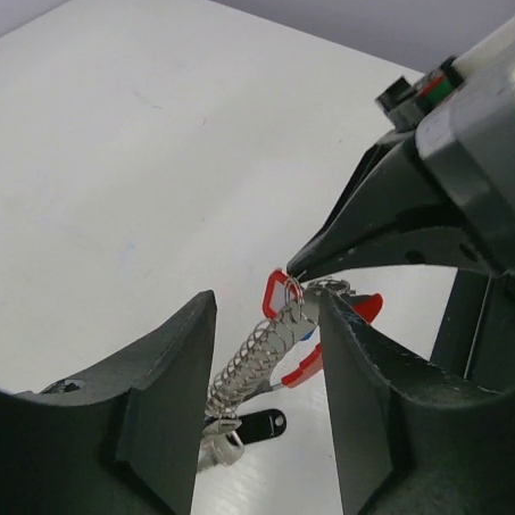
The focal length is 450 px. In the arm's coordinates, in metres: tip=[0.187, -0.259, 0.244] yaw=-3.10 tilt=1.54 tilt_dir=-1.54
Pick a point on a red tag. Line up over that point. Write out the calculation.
Red tag: pixel (274, 299)
Spot straight below the gripper: (245, 459)
Gap right in the image ≈ 0.010 m
Gap up in the image ≈ 0.048 m
Image right, in the arm's axes = (cos(yaw), sin(yaw)) = (cos(-3.10), sin(-3.10)) = (-0.999, -0.042)
Image up, in the arm's axes = (-sin(yaw), cos(yaw)) = (0.042, -0.999)
Move = gap right · image right + gap up · image up = 0.010 · (-0.999, -0.042) + 0.048 · (0.042, -0.999) = (-0.008, -0.048) m
Goal = tip + move = (0.187, -0.259) + (-0.008, -0.048) = (0.179, -0.307) m
Length of the move = √((-0.008)² + (-0.048)²) = 0.049 m
Already lined up (within 0.02 m)? 0.049 ≥ 0.02, so no
